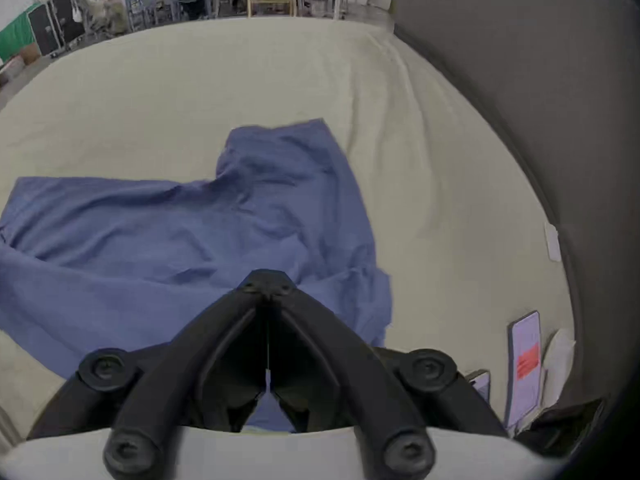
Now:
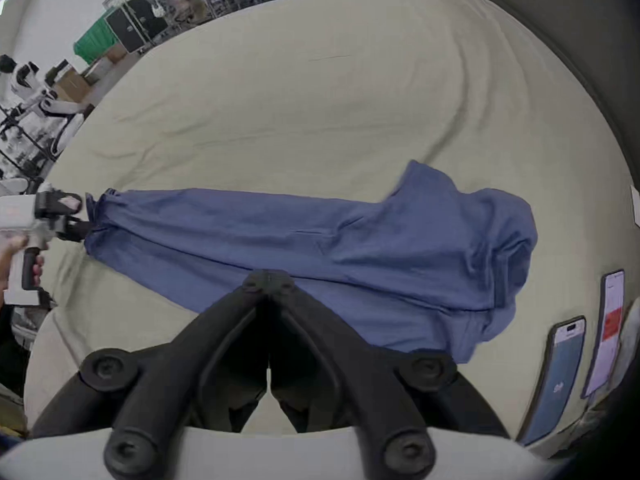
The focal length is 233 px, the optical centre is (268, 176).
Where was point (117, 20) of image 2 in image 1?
[38, 17]
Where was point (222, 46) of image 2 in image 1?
[115, 70]
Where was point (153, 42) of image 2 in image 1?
[68, 47]
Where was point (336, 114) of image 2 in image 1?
[197, 170]
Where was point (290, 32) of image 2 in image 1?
[182, 63]
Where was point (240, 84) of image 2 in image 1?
[115, 122]
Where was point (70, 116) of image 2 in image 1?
out of view
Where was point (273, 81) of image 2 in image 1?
[146, 122]
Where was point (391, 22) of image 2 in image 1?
[287, 60]
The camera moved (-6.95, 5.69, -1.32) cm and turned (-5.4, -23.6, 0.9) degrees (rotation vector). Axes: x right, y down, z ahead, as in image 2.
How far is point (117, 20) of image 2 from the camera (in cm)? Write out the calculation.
In image 1: (38, 17)
Lens distortion: too large to triangulate
Depth by eye ≈ 356.6 cm
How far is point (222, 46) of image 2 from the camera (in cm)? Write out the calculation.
In image 1: (115, 70)
Lens distortion: too large to triangulate
Depth by eye ≈ 73.2 cm
